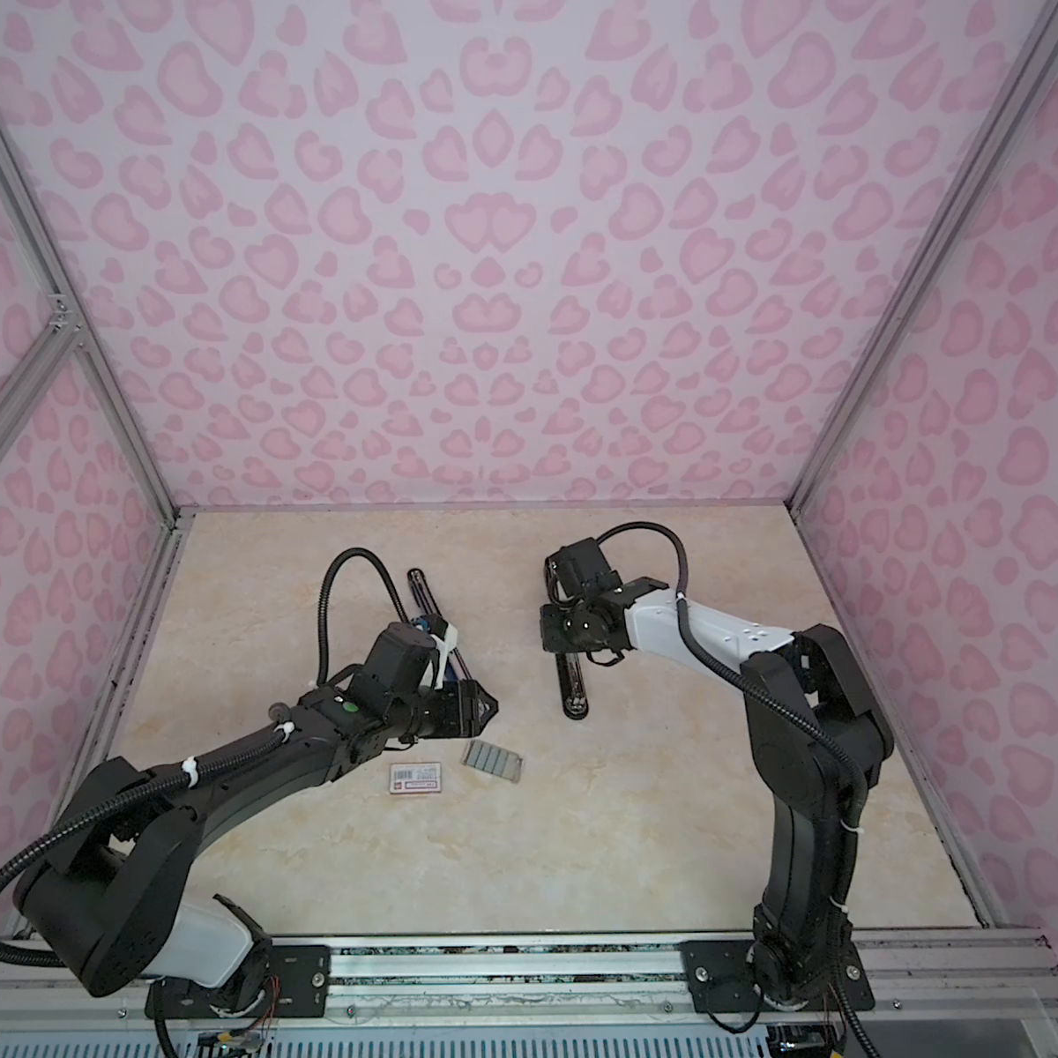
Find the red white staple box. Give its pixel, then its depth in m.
(405, 778), 0.888 m
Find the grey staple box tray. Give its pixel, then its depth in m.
(493, 759), 0.918 m
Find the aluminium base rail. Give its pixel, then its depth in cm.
(351, 995), 74.4 cm
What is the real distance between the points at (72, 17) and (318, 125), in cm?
26.9
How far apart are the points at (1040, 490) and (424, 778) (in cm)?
82.9
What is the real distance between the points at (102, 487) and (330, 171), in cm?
59.3
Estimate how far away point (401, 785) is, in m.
0.89
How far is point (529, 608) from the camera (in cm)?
108.4
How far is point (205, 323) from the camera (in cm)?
97.8
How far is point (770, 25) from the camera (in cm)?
73.6
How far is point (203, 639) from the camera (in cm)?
104.7
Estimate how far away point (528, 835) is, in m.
0.86
